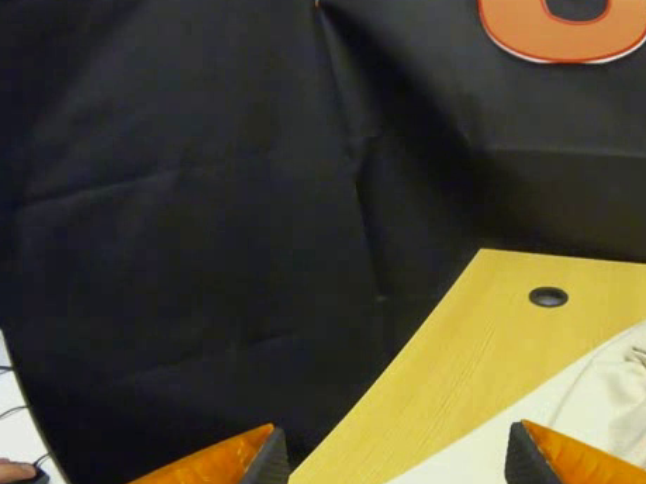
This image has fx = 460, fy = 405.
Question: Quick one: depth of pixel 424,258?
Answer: approx. 83.0 cm

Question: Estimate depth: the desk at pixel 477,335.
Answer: approx. 48.1 cm

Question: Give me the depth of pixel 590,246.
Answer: approx. 61.5 cm

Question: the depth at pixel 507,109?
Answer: approx. 61.2 cm

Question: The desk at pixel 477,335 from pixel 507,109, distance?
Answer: approx. 39.0 cm

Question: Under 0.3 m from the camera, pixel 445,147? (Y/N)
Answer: N

